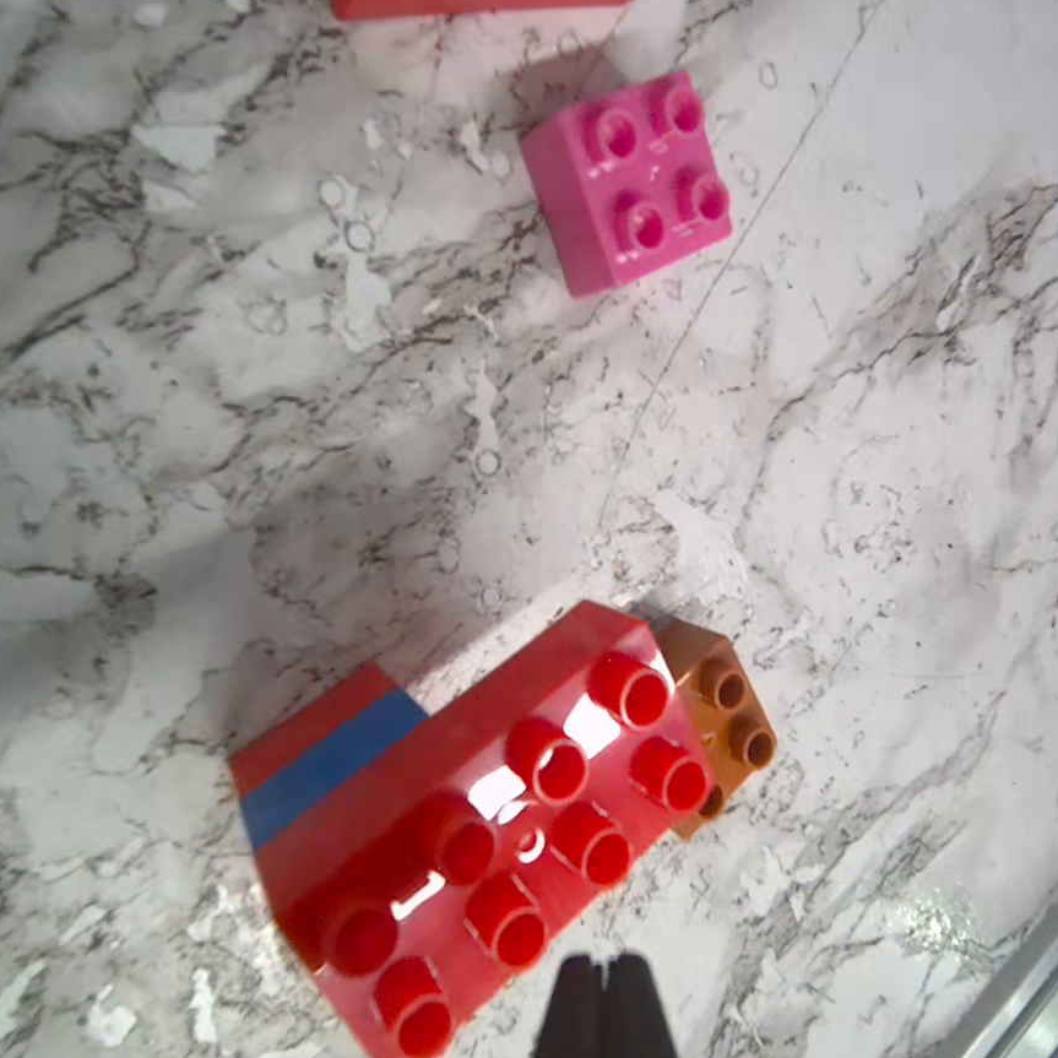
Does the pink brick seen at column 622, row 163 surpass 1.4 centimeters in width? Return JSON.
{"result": true}
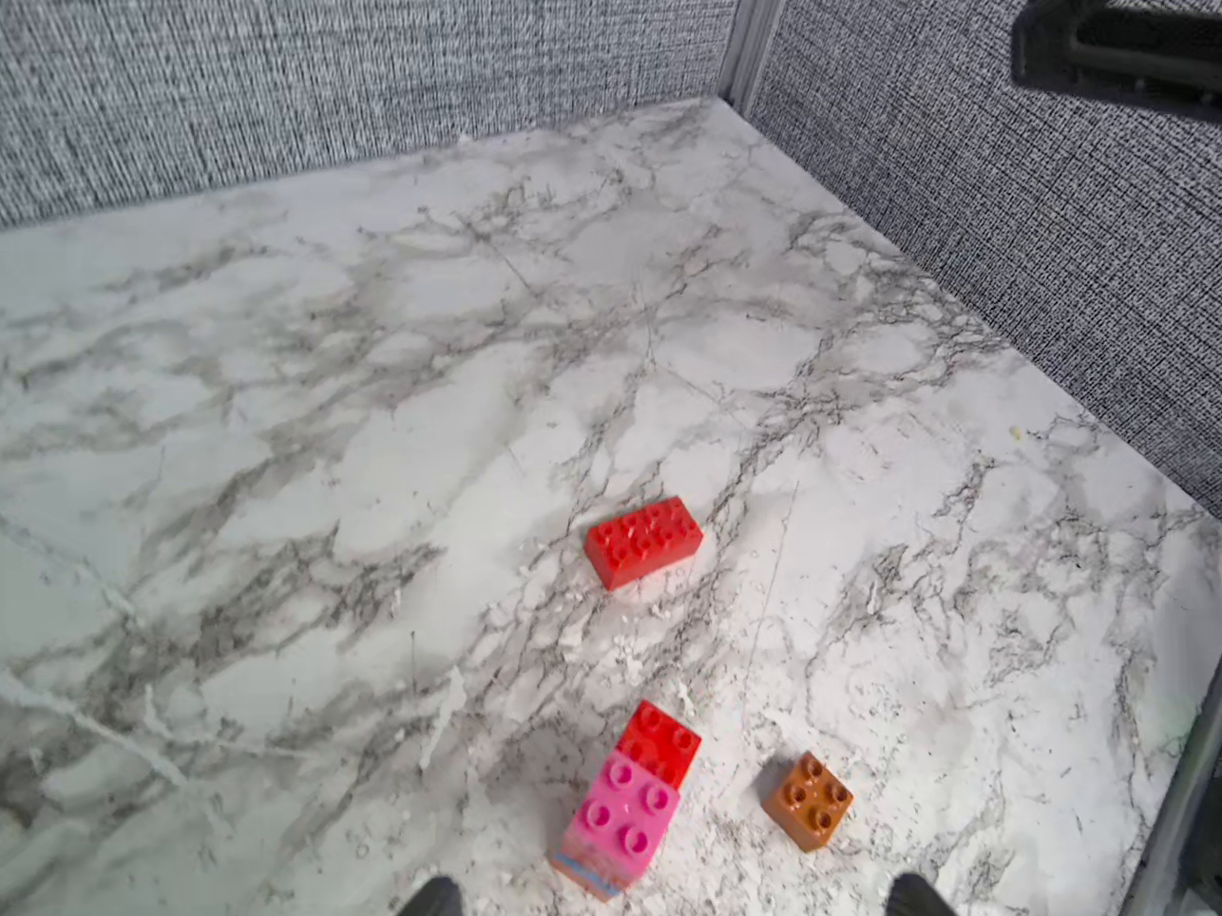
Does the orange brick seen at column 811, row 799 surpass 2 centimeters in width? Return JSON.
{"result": true}
